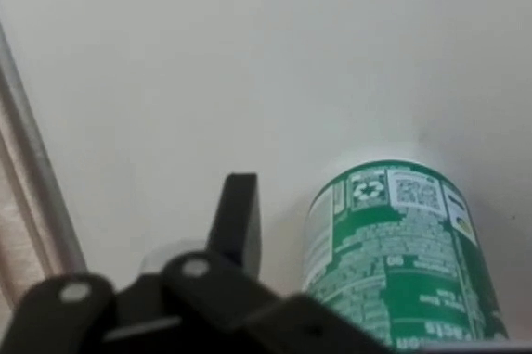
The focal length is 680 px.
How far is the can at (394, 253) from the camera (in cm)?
20.0
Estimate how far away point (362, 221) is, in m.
0.198
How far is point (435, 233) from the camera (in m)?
0.191
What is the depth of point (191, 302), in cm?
10.7
